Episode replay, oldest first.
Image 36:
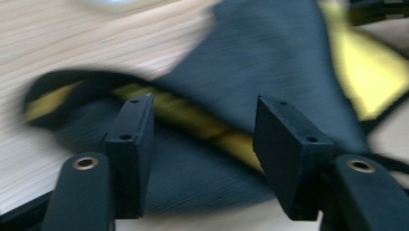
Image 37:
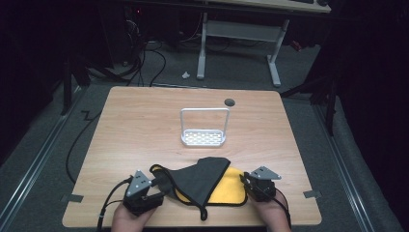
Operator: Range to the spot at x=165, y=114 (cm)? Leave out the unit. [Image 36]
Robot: 17.8
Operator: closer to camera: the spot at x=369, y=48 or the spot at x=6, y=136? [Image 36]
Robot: spot at x=6, y=136
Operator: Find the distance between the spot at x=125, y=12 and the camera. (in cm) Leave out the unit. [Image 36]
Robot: 25.8
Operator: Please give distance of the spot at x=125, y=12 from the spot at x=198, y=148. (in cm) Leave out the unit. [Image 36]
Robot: 16.3
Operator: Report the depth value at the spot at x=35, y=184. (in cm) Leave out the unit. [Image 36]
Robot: 14.8
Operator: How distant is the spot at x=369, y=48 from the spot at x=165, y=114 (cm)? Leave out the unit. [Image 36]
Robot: 24.1
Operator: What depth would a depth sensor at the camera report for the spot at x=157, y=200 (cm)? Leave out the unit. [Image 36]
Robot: 15.1
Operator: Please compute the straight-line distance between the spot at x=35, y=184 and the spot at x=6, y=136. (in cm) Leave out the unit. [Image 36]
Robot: 3.9
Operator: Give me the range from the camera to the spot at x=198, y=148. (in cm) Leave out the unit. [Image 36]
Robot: 17.3
